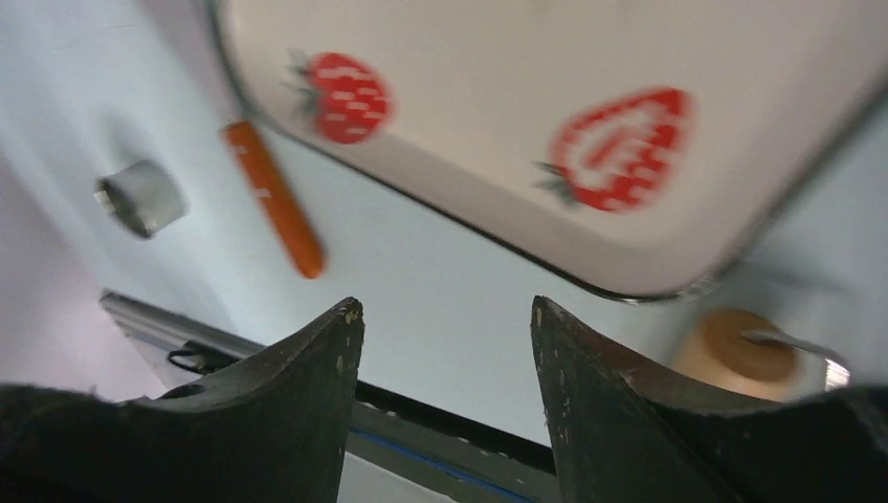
- range to the tray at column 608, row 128 from gripper tips (cm): 10
